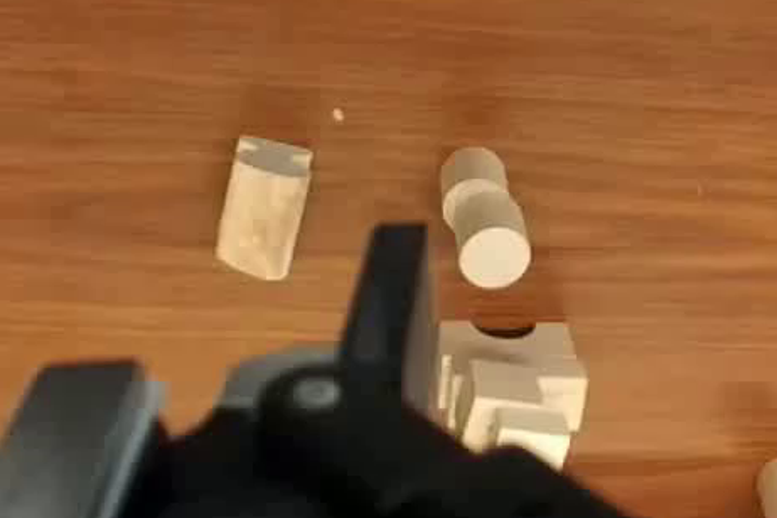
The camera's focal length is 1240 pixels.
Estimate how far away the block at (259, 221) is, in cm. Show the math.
Real size ≈ 5.8 cm
Edges: (248, 274), (277, 142)
Size in the image = √((277 − 248)² + (274 − 142)²) = 135 px
Depth = focal length × real size / size in the image = 1240 × 5.8 / 135 = 53.3 cm
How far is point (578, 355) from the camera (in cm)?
60.1
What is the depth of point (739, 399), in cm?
62.5
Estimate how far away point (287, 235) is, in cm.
52.4
